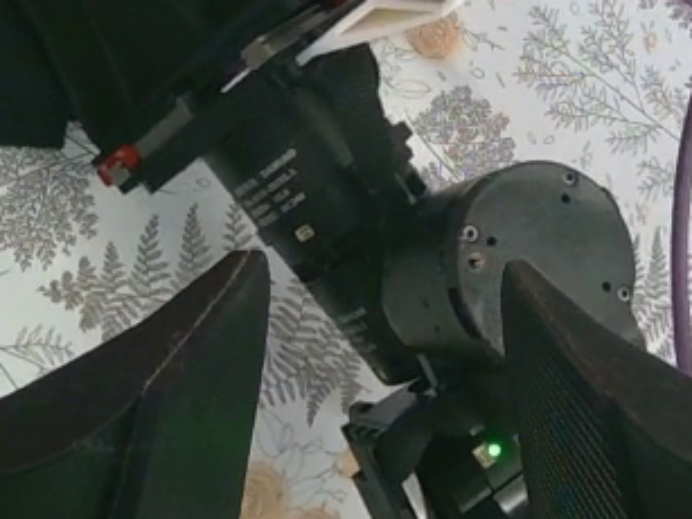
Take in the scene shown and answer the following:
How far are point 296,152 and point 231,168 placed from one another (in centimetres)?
2.4

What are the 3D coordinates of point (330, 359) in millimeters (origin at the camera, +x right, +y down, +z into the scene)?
(-7, 46, 424)

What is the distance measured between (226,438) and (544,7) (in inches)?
15.20

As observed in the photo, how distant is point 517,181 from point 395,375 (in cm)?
10.2

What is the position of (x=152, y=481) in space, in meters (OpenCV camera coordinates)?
(-0.018, 0.021, 0.086)

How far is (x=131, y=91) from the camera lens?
0.302 meters

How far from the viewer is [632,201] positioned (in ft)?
1.656

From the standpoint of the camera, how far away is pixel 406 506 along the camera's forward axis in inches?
11.72

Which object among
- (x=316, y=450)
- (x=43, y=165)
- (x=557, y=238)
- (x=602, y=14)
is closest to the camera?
(x=557, y=238)

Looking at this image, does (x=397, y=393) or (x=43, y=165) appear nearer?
(x=397, y=393)

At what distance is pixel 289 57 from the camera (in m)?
0.259

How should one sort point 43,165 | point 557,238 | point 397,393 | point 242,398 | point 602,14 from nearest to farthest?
point 242,398, point 557,238, point 397,393, point 43,165, point 602,14

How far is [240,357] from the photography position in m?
0.130

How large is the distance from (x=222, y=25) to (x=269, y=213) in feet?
0.206

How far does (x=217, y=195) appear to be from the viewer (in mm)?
384

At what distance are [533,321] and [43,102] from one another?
0.266 metres

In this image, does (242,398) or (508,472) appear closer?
(242,398)

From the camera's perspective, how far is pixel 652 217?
514mm

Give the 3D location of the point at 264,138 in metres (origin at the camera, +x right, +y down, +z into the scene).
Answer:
(-0.026, -0.039, 0.283)

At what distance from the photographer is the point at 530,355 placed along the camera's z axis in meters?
0.120

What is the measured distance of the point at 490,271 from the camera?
0.229 m

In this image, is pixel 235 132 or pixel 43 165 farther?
pixel 43 165

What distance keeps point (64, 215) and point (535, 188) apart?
0.663 feet
